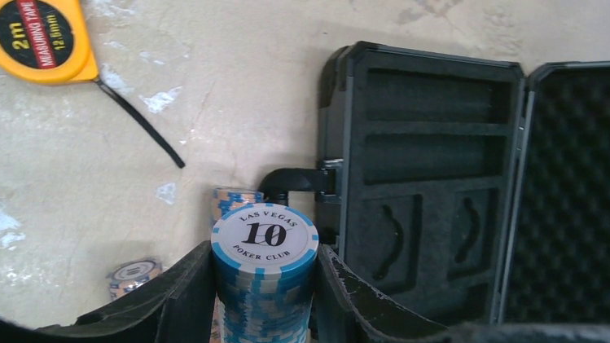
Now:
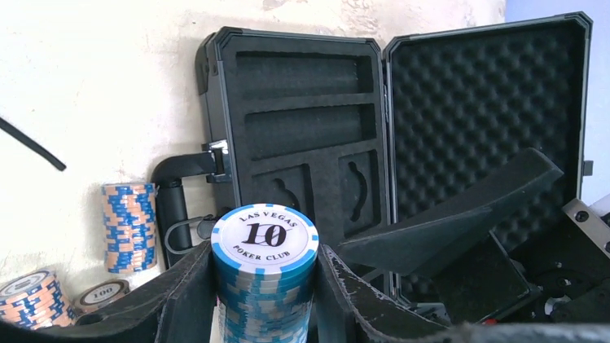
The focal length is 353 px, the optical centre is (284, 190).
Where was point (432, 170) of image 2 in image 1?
[565, 221]
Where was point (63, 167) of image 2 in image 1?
[183, 165]
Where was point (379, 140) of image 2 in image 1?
[505, 178]
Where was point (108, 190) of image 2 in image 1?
[220, 194]
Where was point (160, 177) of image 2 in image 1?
[267, 186]
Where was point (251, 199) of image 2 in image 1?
[356, 222]
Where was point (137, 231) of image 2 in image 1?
hidden
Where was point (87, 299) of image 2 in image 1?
hidden
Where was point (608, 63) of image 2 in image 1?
out of view
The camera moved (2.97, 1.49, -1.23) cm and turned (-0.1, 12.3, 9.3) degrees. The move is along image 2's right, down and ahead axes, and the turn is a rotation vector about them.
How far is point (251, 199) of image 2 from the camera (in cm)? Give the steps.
Same point in image 1: (356, 222)
Lens distortion: small
Corrected for the turn = (356, 222) rotated by (0.1, -12.3, -9.3) degrees = (284, 215)
Shift in x = 284 − 251 = 33 px
Pixels from centre = 284 − 284 = 0 px
Depth = (focal length × move right − pixels from centre × move ahead) / shift = (353 × 2.97 − 0 × (-1.23)) / 33 = (1048.41 − 0) / 33 = 1048.41 / 33 = 31.8 cm
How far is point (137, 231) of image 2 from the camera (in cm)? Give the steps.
Same point in image 1: hidden, so can't triangulate
Estimated depth ≈ 26.5 cm
